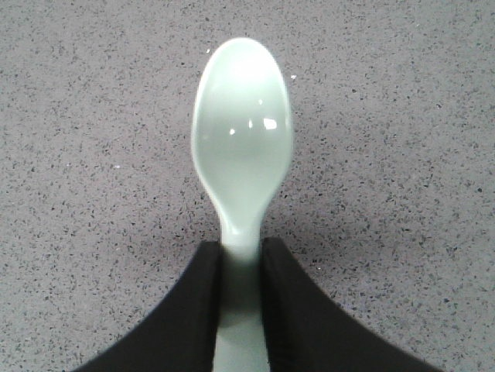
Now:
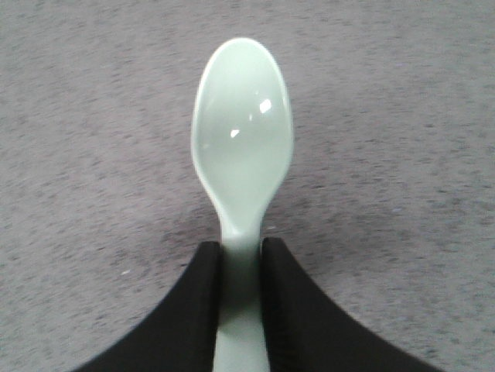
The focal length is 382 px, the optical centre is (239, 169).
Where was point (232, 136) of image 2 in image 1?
moved
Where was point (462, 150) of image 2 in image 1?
out of view
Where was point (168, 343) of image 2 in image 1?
on the gripper
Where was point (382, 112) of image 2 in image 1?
out of view
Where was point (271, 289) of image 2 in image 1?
on the gripper
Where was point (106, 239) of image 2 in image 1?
[333, 184]
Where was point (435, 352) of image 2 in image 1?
out of view
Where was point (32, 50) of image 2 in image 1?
out of view
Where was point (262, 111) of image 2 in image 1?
moved
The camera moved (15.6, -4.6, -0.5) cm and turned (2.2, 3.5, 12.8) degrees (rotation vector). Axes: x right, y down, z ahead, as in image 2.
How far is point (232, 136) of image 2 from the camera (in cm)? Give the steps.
Match in image 1: it moved, so can't triangulate
Depth ≈ 13.4 cm
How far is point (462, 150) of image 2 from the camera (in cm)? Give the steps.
Match in image 1: out of view, so can't triangulate
Depth ≈ 29.2 cm
